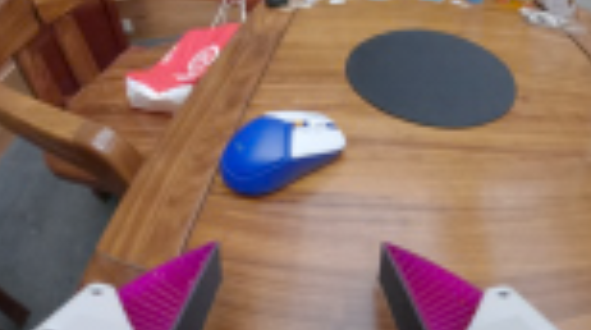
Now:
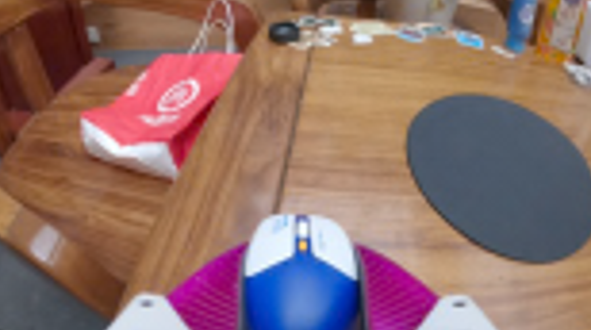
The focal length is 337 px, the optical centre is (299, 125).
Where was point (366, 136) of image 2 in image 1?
[320, 57]
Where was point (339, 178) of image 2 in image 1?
[295, 79]
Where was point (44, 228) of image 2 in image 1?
[104, 129]
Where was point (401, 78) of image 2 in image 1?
[358, 23]
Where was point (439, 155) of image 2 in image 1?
[369, 64]
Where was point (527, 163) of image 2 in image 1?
[445, 69]
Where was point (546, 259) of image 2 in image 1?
[444, 126]
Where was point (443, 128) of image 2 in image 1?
[378, 50]
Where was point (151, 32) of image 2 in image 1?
[181, 20]
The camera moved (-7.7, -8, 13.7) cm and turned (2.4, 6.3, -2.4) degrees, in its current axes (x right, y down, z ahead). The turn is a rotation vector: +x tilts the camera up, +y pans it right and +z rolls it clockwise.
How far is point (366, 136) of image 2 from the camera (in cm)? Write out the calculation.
Same point in image 1: (320, 57)
Lens distortion: small
Corrected for the turn = (320, 57) rotated by (-2.4, -6.3, 2.4) degrees = (285, 72)
Shift in x = 285 - 366 = -81 px
Pixels from centre = 285 - 299 = -14 px
Depth = (focal length × move right - pixels from centre × move ahead) / shift = (337 × (-7.7) - (-14) × 13.7) / (-81) = (-2594.9 - (-191.8)) / (-81) = -2403.1 / (-81) = 29.7 cm
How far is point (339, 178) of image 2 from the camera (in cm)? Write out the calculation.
Same point in image 1: (295, 79)
Lens distortion: small
Corrected for the turn = (295, 79) rotated by (-2.4, -6.3, 2.4) degrees = (260, 92)
Shift in y = 92 - 178 = -86 px
Pixels from centre = 92 - 125 = -33 px
Depth = (focal length × move down - pixels from centre × move ahead) / shift = (337 × (-8) - (-33) × 13.7) / (-86) = (-2696 - (-452.1)) / (-86) = -2243.9 / (-86) = 26.1 cm
